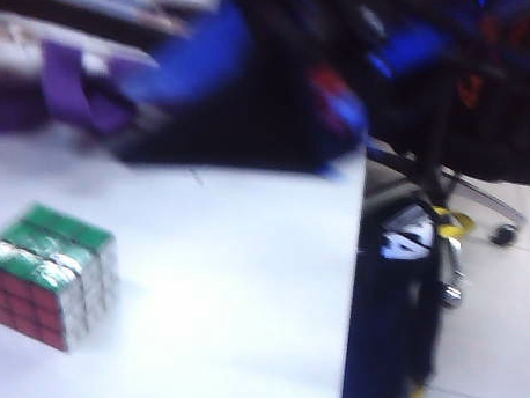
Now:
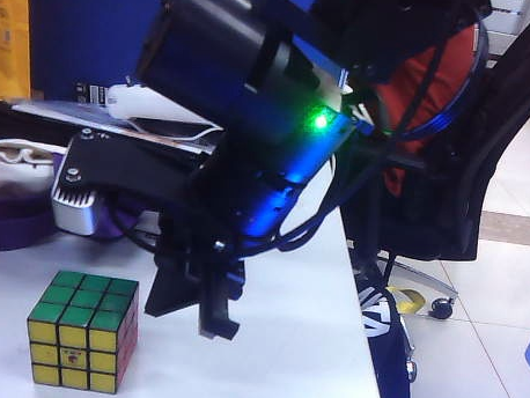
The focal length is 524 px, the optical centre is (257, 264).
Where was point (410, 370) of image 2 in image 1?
[455, 296]
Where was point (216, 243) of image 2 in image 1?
hidden
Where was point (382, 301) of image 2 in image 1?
[426, 223]
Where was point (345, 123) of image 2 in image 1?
moved
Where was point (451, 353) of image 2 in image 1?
[507, 283]
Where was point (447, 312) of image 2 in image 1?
[511, 240]
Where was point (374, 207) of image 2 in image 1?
[441, 118]
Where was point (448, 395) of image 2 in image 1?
[492, 325]
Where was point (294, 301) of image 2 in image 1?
[288, 220]
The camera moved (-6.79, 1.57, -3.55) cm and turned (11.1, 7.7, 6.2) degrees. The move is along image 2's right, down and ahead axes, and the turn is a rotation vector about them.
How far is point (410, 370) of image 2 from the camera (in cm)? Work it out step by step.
Same point in image 1: (455, 296)
Lens distortion: small
Corrected for the turn = (455, 296) rotated by (-11.1, -7.7, -6.2) degrees = (390, 379)
Parallax in x = 390 - 410 = -20 px
Pixels from centre = 390 - 257 = 133 px
Depth = (focal length * move right - pixels from centre * move ahead) / parallax = (524 * (-6.79) - 133 * (-3.55)) / (-20) = (-3557.96 - (-472.15)) / (-20) = -3085.81 / (-20) = 154.3 cm
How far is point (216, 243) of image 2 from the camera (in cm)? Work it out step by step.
Same point in image 1: hidden, so can't triangulate
Depth ≈ 30.7 cm
